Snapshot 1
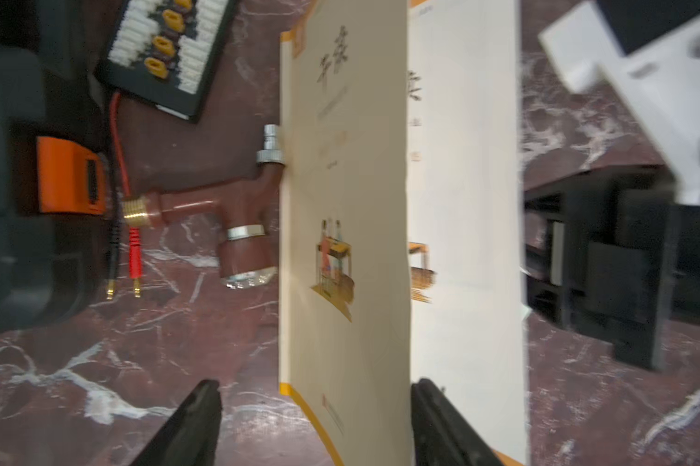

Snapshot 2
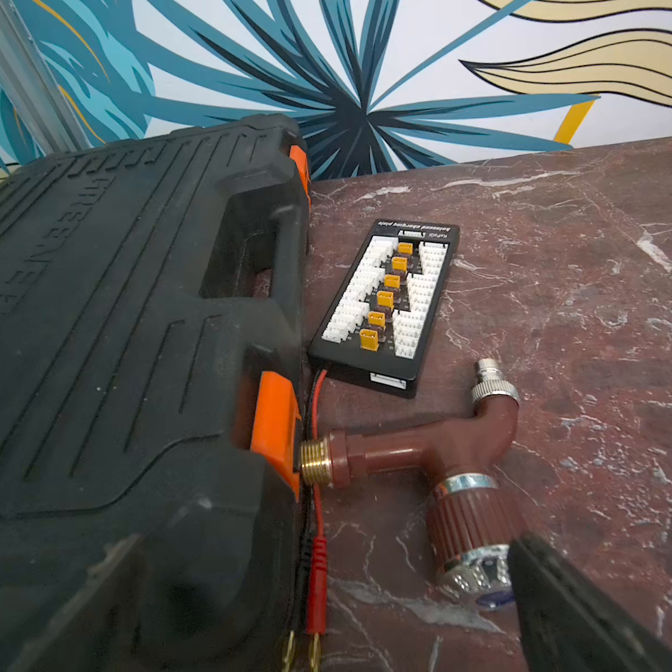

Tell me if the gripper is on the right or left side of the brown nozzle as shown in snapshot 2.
left

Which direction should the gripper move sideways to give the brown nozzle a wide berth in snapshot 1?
right

